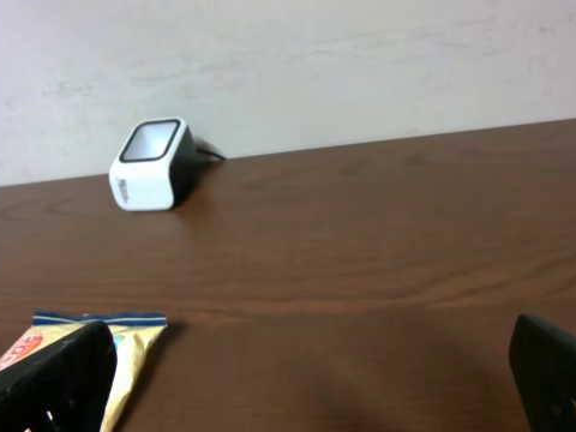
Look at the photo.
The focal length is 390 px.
<question>In order to align with the yellow snack packet, should the arm translate left or right?
(A) left
(B) right</question>
<answer>(A)</answer>
<question>Advance the TCP 200 millimetres along its approach direction: would it remain short of the yellow snack packet?
(A) Yes
(B) No</question>
<answer>(B)</answer>
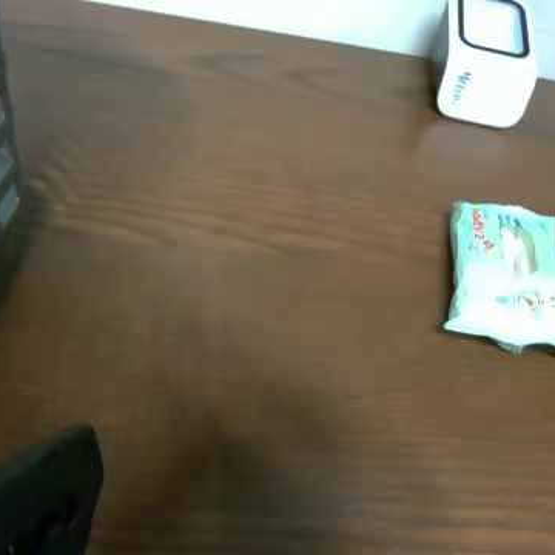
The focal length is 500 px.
<question>In order to align with the packet @ [514, 307], should the arm translate left or right?
(A) left
(B) right</question>
<answer>(B)</answer>
<question>Advance the TCP 250 millimetres along its approach direction: would it remain short of the packet @ [514, 307]?
(A) No
(B) Yes</question>
<answer>(A)</answer>
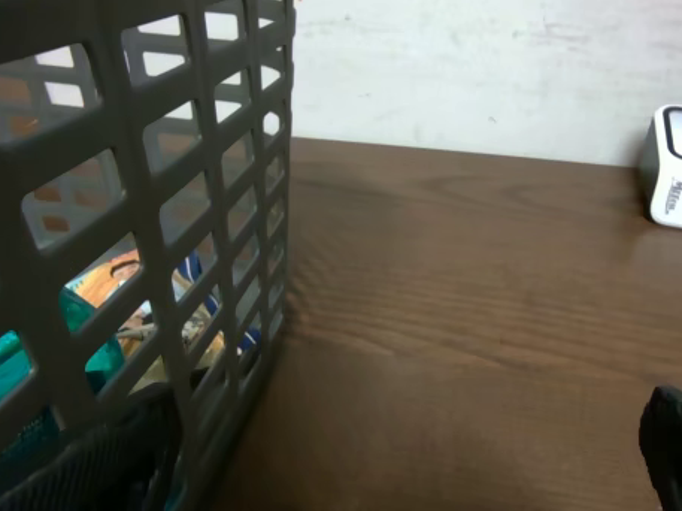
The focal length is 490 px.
<question>In order to align with the basket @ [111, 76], should the arm translate left or right?
(A) left
(B) right</question>
<answer>(A)</answer>
<question>Advance the TCP 20 millimetres along its approach direction: would it remain short of the basket?
(A) No
(B) Yes</question>
<answer>(B)</answer>
